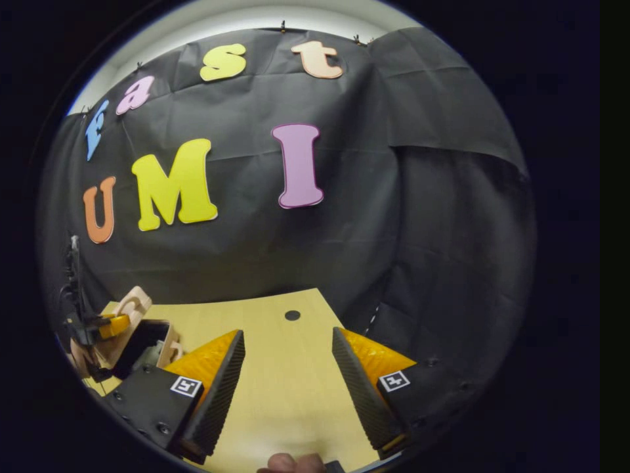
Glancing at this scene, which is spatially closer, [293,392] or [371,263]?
[293,392]

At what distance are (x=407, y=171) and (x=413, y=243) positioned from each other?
33.7cm

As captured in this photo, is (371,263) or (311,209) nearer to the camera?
(311,209)

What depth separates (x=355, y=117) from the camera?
2.421 ft

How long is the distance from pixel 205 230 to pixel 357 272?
648mm

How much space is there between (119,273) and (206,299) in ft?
1.369

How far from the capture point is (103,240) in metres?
0.536

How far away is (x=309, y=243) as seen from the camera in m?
0.807

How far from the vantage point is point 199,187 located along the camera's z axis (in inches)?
24.84

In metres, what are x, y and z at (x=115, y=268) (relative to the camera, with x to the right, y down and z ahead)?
(-0.805, 0.124, 0.582)

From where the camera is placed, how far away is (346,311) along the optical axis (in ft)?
3.180

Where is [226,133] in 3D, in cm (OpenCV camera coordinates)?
(-27.9, -40.3, 60.7)

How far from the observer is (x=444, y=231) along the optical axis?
2.364 ft

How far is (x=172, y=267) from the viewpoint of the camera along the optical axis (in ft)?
2.215

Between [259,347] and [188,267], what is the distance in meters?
0.423

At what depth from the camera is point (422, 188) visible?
30.29 inches
